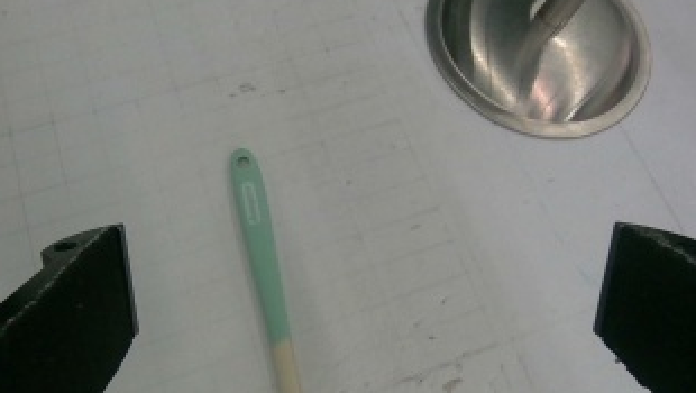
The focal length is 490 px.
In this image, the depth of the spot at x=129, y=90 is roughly twenty-eight centimetres.
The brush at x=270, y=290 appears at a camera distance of twenty-five centimetres.
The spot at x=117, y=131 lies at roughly twenty-seven centimetres from the camera.
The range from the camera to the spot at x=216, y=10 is thirty-one centimetres.
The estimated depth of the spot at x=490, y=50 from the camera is thirty-two centimetres.
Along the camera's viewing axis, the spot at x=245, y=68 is thirty centimetres out.
